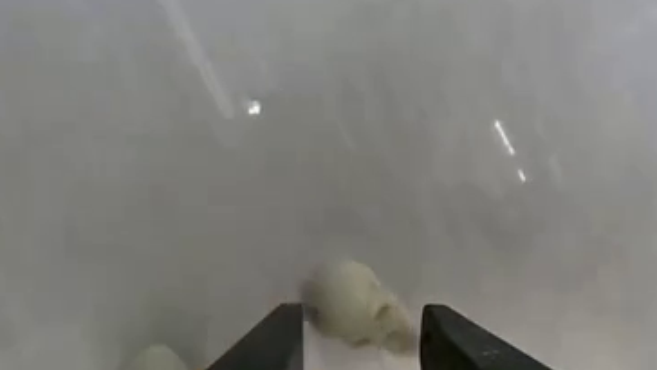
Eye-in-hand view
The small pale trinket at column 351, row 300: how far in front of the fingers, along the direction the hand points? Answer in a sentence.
Projected onto the approach axis, the distance from the fingertips to the small pale trinket at column 351, row 300 comes to 1.4 centimetres.
